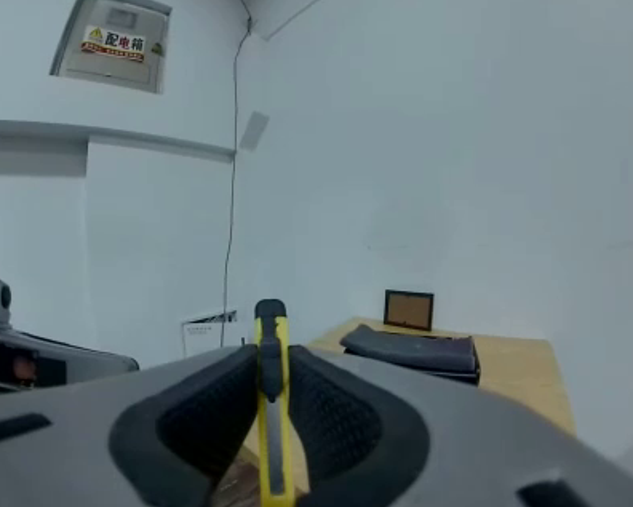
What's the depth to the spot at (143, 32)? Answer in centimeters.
66.0 cm.

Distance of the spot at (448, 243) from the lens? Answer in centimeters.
67.5 cm.

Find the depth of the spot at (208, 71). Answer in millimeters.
902 mm.

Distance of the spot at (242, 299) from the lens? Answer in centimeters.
118.3 cm.

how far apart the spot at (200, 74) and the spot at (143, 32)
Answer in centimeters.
36.2 cm.

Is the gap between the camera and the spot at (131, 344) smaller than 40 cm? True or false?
False.

